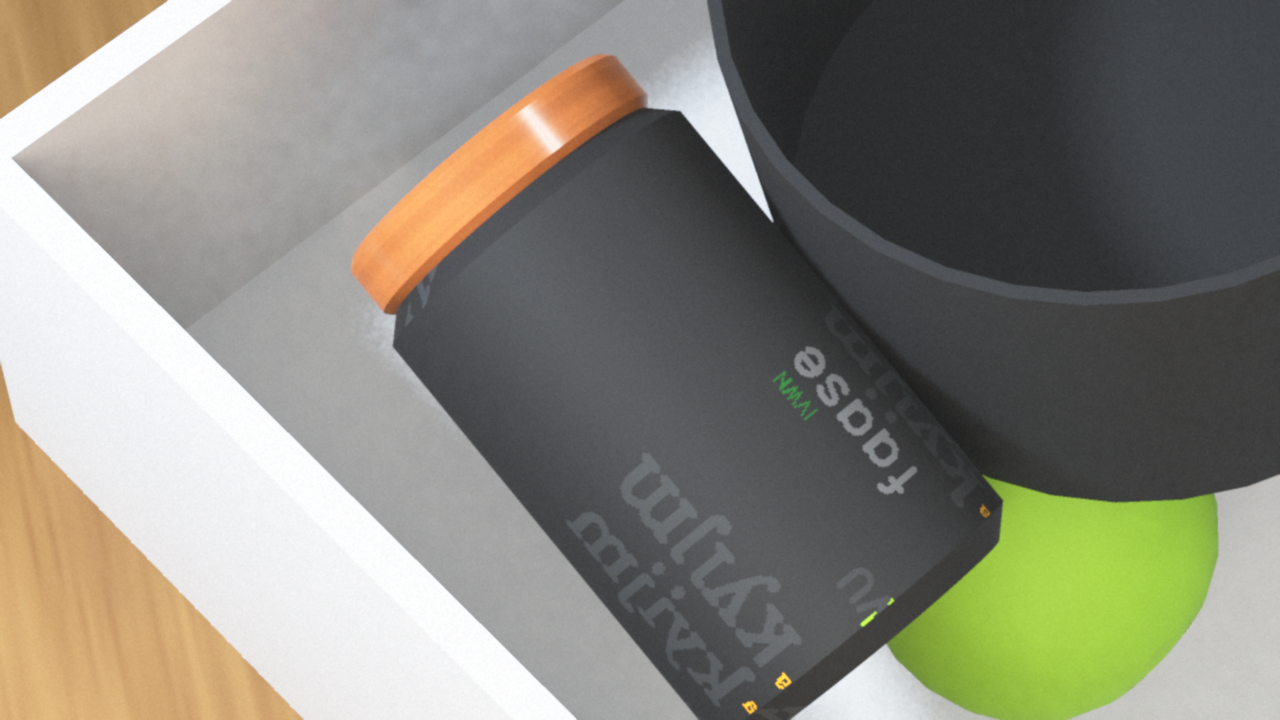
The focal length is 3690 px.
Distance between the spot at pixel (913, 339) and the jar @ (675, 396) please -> about 2.1in
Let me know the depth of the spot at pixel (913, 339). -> about 30.3in
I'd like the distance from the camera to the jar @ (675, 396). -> about 29.5in
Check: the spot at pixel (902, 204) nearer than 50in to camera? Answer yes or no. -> yes
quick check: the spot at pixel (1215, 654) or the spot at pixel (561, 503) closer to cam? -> the spot at pixel (561, 503)
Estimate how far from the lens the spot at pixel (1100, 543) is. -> about 32.0in
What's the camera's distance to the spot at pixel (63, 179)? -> about 32.8in
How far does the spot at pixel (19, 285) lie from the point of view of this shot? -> about 32.7in
